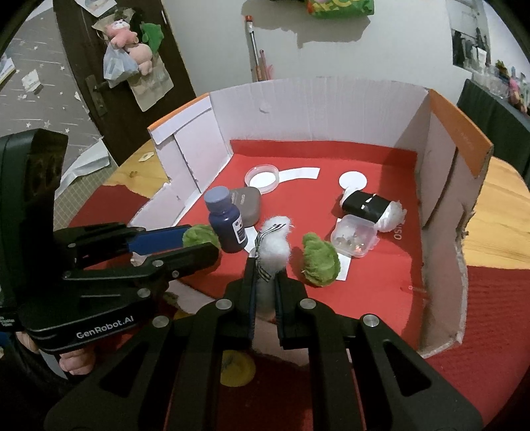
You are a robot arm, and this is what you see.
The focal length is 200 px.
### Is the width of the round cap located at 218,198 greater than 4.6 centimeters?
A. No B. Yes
A

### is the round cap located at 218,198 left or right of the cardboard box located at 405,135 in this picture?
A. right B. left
B

